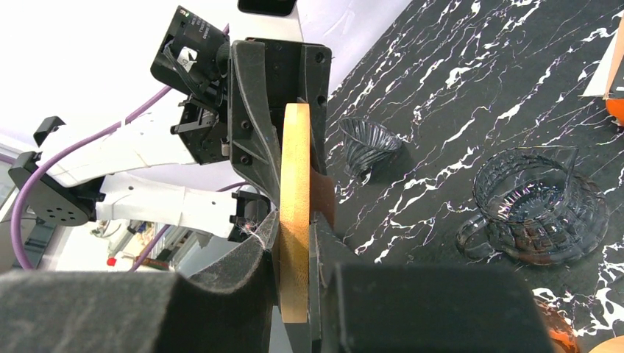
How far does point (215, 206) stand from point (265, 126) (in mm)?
320

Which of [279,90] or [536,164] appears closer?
[279,90]

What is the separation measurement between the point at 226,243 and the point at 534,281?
0.666 metres

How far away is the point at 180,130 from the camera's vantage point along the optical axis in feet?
1.139

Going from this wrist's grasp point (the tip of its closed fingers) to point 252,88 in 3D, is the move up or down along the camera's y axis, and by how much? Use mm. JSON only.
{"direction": "up", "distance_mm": 82}

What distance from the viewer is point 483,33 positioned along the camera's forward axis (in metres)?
0.504

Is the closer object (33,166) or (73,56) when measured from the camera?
(33,166)

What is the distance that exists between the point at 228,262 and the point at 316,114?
0.572 feet

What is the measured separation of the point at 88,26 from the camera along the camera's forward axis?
578mm

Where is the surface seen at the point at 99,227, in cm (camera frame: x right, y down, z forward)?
(-88.9, 20.0, 132.1)

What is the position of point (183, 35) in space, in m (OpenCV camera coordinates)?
(-0.112, -0.125, 0.274)

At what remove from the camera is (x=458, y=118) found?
1.547 ft

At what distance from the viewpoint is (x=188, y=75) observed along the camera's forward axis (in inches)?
11.62

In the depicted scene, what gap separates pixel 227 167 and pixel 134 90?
273 millimetres

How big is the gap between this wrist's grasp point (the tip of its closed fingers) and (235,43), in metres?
0.139

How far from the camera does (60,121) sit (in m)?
0.409

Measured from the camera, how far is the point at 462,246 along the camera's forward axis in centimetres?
39.0

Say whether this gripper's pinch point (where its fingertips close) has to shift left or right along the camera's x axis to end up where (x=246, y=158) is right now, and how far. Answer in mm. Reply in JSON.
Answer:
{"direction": "left", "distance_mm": 45}

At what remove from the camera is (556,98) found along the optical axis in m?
0.383

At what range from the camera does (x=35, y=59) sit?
58.7 cm

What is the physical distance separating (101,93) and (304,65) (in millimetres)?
597

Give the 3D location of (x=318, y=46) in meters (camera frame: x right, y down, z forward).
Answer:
(0.004, -0.101, 0.241)

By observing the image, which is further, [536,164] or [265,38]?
[536,164]

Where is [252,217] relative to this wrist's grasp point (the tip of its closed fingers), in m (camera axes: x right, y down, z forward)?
(-0.091, 0.044, 0.374)

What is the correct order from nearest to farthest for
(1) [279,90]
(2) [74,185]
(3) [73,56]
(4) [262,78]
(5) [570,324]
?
(4) [262,78] < (1) [279,90] < (5) [570,324] < (2) [74,185] < (3) [73,56]

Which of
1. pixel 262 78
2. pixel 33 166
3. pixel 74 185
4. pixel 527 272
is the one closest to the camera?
pixel 262 78

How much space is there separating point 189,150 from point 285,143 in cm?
26.2
